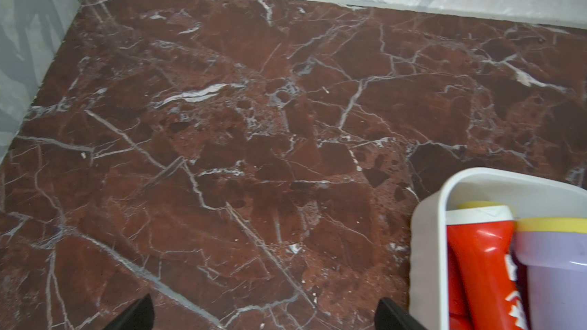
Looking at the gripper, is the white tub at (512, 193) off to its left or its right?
right

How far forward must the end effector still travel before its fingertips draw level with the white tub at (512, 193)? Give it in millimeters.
136 mm

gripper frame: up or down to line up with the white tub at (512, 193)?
down

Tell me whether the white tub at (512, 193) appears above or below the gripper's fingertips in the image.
above

